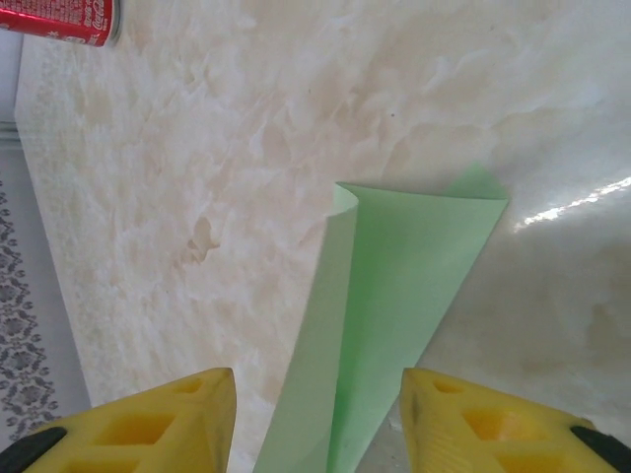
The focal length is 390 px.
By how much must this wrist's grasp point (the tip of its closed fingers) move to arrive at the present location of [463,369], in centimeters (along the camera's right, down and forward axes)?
(5.7, 1.4, 5.6)

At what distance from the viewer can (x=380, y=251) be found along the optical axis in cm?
16.7

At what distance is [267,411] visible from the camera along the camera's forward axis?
0.253 meters

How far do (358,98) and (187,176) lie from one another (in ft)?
0.524

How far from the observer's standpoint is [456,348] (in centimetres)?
15.0

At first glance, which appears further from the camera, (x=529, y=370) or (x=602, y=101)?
(x=529, y=370)

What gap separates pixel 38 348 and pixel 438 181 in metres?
0.763

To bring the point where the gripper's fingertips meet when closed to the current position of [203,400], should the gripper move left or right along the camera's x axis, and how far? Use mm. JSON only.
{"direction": "left", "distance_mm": 22}

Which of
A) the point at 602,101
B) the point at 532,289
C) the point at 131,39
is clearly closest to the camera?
the point at 602,101

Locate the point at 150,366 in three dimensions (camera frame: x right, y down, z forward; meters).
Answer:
(-0.171, 0.130, 0.399)

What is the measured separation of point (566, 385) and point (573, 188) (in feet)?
0.209

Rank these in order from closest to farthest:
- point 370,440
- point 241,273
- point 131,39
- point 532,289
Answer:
point 532,289 → point 370,440 → point 241,273 → point 131,39

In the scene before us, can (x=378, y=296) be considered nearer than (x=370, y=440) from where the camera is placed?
Yes

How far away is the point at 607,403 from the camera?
0.384 ft

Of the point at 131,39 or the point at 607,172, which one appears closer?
the point at 607,172

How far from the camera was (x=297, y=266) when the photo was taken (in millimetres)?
210

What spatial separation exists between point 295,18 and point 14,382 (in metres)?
0.738

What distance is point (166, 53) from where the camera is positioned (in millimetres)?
273

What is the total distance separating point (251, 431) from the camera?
273 millimetres

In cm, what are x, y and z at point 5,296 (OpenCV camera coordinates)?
(-53.2, 9.5, 65.7)

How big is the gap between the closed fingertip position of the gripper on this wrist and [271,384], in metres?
0.164

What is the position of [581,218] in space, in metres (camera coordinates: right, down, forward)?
(0.079, -0.007, 0.115)

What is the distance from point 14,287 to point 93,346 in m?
0.242

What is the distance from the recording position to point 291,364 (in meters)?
0.223

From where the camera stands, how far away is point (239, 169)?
0.764ft

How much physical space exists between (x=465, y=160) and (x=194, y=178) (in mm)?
194

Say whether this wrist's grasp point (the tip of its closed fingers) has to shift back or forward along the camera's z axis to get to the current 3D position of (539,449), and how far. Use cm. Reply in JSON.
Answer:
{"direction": "back", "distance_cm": 3.5}
